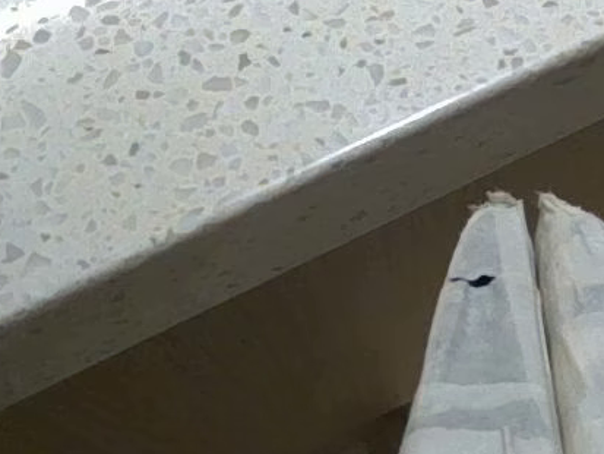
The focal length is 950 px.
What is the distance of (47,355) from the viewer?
204 millimetres

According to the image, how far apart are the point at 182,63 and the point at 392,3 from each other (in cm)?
4.6

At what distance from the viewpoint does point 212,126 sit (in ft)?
0.649

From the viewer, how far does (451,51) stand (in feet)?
0.645

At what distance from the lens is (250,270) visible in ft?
0.687

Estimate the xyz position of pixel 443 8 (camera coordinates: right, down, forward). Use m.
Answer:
(0.030, -0.046, 0.201)

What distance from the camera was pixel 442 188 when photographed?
216 mm

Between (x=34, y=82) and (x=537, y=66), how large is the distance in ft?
0.343

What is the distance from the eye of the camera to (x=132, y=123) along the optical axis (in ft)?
0.659

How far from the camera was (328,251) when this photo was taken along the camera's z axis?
8.50 inches

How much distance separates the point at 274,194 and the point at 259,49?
0.033 metres

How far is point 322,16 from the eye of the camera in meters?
0.204

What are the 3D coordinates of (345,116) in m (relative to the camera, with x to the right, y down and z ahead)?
(0.009, -0.022, 0.194)

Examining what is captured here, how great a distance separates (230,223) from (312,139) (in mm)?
23

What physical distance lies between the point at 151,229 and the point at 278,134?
0.032 m

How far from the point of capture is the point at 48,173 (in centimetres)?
19.9

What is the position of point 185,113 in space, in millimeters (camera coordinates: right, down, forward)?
(-24, -23, 200)
